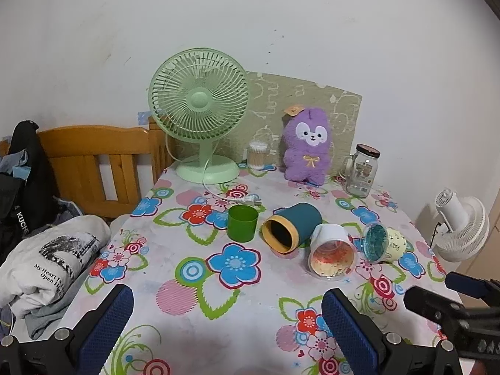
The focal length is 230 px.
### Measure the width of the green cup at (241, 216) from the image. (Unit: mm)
about 47 millimeters

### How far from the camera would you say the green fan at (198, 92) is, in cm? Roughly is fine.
about 40 centimeters

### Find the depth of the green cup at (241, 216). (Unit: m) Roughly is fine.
about 0.41 meters

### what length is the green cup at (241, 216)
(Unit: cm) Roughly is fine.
about 7 centimeters

